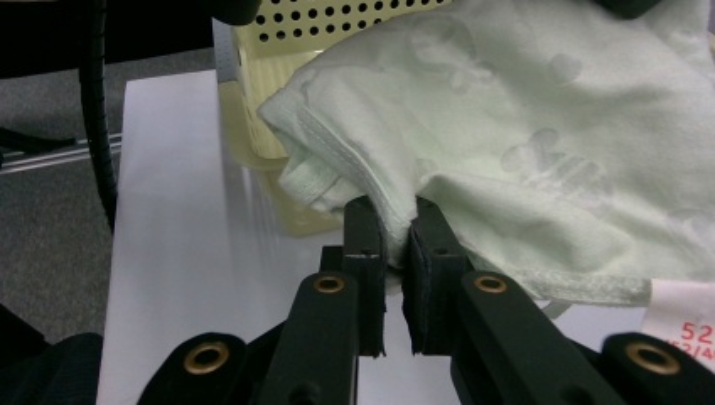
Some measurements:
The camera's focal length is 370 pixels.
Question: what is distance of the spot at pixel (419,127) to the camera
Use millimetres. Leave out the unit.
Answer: 98

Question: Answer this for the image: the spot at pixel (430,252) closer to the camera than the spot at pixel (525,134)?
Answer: yep

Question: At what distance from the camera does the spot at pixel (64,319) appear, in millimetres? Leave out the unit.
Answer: 858

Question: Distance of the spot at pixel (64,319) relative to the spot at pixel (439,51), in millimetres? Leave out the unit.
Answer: 1088

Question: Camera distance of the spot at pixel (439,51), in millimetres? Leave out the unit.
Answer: 97

